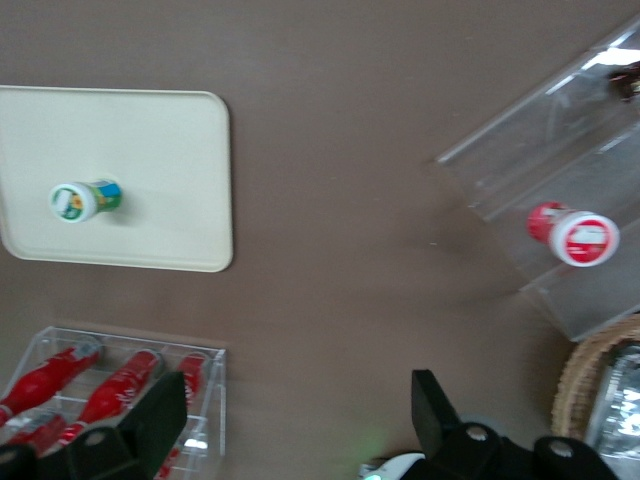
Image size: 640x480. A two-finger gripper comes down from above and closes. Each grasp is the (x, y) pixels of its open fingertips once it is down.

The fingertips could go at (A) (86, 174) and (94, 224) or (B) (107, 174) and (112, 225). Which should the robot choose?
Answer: A

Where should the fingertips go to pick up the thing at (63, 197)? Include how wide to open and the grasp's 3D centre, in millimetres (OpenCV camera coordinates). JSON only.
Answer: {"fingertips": [[74, 174], [93, 225]], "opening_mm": 75, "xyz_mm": [-340, -57, 541]}

